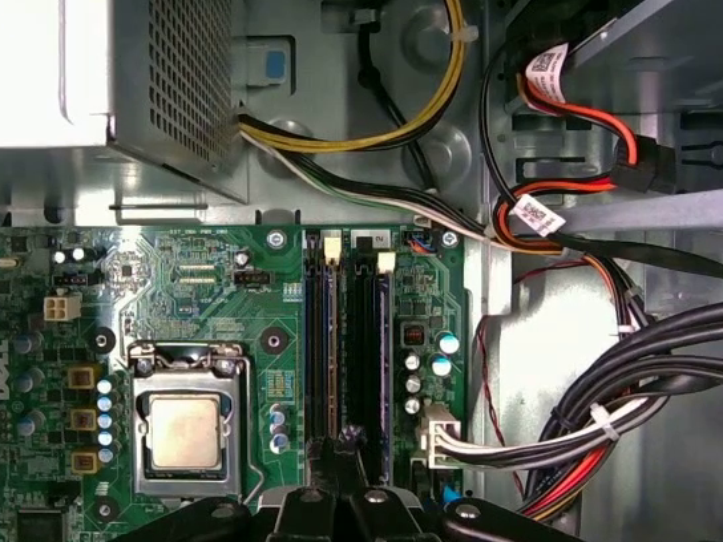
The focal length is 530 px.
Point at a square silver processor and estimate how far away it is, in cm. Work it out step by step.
Position in the image: (185, 423)
Edge pixels: (184, 395), (184, 469)
Span in pixels = 469 - 395 = 74 px
Actual span ~ 3.2 cm
Depth = focal length * actual span / span in pixels = 530 * 3.2 / 74 = 22.9 cm
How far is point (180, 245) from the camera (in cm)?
22.6
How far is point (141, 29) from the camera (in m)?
0.10
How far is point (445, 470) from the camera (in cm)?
21.6
